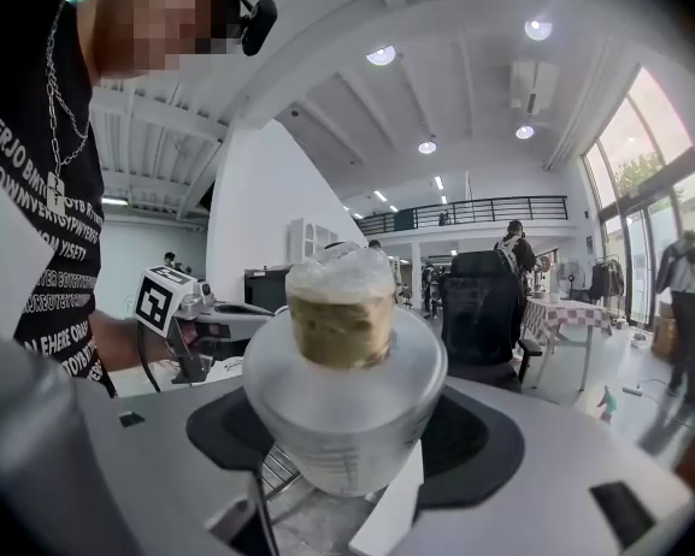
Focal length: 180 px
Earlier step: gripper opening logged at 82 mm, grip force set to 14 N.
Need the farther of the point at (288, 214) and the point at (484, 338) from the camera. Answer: point at (288, 214)
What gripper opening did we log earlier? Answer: 82 mm
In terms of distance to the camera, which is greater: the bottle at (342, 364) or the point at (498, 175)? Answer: point at (498, 175)
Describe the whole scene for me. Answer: A translucent container with something brown and a clear crumpled-looking top sits in front of the gripper, with a person in a black printed shirt standing at the left. Behind it is a large white room with an office chair, a table with a checkered cloth, and a few other people. There's a railed upper level at the back and tall windows on the right.
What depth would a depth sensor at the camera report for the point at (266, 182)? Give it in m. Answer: 2.36
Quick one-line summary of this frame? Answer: A wrist-type camera view of a clear container with a brownish layer between the gripper's grey and black parts, in a bright high-ceilinged workspace with people around.
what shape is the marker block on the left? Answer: It's roughly a cube with flat square faces.
